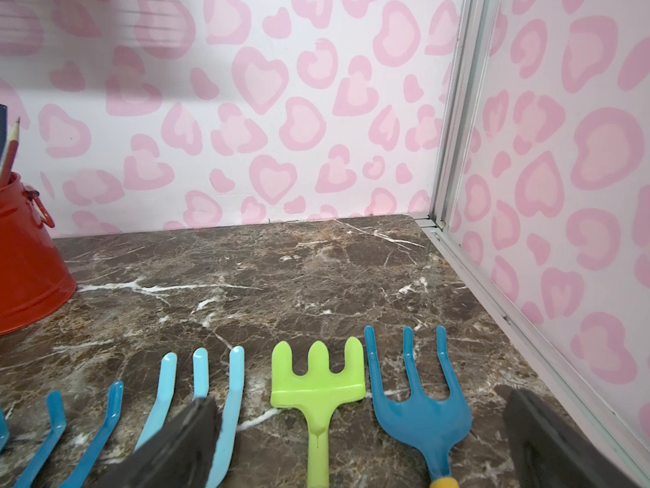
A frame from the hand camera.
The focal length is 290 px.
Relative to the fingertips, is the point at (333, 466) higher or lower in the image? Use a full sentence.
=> The point at (333, 466) is lower in the image.
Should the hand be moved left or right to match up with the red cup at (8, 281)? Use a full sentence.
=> Horizontally, the red cup at (8, 281) is offset from the gripper to the left.
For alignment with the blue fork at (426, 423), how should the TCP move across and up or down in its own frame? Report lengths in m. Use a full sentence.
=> In the gripper's frame, pointing the fingers straight at the blue fork at (426, 423) calls for a shift of 0.045 m right and 0.108 m down.
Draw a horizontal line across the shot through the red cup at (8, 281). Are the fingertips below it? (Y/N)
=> Y.
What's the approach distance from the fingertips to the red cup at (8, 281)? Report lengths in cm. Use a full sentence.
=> Along the gripper's pointing direction, the red cup at (8, 281) lies ahead of the fingertips by 15.6 cm.
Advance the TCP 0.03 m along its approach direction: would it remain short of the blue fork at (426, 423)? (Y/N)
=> Y
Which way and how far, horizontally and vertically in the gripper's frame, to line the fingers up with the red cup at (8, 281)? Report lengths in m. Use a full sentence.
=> To line the gripper up with the red cup at (8, 281) in its own frame, it should move 0.316 m left and 0.054 m down.
